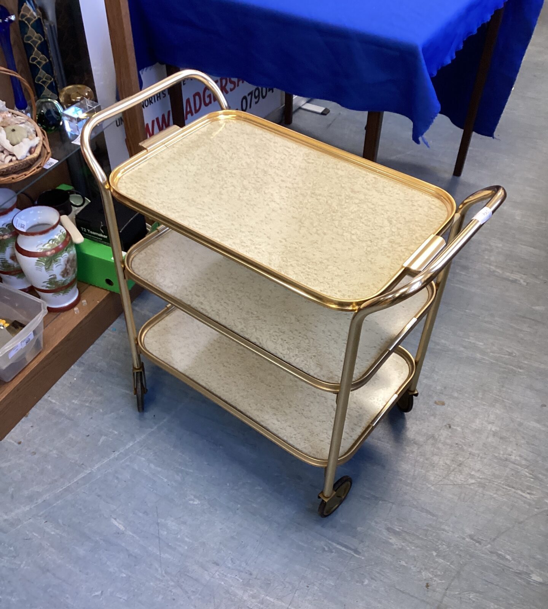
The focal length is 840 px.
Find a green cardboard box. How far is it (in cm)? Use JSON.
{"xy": [97, 265], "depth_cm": 201.1}
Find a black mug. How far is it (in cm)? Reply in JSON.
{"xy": [61, 200], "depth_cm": 208.1}
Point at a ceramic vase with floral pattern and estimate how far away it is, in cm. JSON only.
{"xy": [47, 256], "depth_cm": 187.3}
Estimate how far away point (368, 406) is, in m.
1.716
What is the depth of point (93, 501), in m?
1.731
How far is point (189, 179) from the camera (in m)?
1.538
